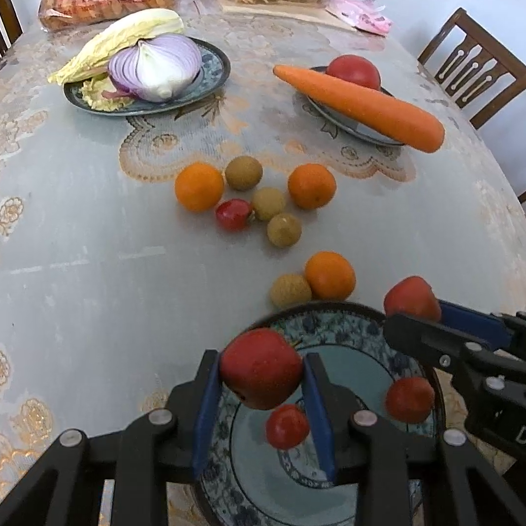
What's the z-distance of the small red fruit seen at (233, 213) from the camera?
0.196 m
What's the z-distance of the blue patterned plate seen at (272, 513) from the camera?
0.143 m
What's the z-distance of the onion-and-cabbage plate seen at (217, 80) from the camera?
0.249 m
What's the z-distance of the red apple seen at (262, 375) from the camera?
0.105 m
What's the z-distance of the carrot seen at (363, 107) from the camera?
0.241 m
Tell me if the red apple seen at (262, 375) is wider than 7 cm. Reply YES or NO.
NO
